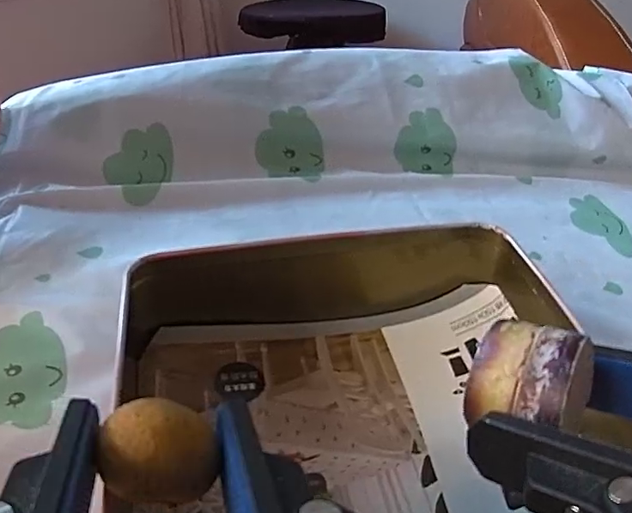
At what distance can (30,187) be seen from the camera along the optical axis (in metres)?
0.298

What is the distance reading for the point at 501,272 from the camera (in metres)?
0.207

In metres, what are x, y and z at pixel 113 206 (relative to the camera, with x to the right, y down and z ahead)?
(-0.117, -0.030, 0.291)

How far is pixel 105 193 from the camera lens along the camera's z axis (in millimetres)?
295

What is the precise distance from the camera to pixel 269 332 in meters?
0.210

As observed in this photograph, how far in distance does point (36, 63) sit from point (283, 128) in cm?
129.8

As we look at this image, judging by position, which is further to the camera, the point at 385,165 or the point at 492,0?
the point at 492,0

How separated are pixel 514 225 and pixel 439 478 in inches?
7.05

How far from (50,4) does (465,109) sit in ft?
4.690

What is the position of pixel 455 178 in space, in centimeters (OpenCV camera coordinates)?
(9.4, -5.0, 33.6)

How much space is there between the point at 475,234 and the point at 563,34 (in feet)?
4.083

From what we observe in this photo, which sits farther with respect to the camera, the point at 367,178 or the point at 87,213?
the point at 367,178

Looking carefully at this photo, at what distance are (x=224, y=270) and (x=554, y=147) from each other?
281mm

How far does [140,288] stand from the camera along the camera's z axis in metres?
0.180

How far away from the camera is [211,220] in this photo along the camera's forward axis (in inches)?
11.22

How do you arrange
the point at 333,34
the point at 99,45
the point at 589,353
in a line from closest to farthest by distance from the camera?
the point at 589,353, the point at 99,45, the point at 333,34

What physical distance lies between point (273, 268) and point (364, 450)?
7.5cm

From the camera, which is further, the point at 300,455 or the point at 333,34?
the point at 333,34

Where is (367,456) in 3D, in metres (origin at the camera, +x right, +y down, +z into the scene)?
(0.020, 0.066, 0.168)

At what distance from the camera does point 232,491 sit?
0.089 meters

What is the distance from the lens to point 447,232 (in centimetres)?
20.5

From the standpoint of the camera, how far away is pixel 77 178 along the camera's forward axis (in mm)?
304

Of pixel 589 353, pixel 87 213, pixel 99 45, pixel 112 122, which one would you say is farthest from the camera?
pixel 99 45
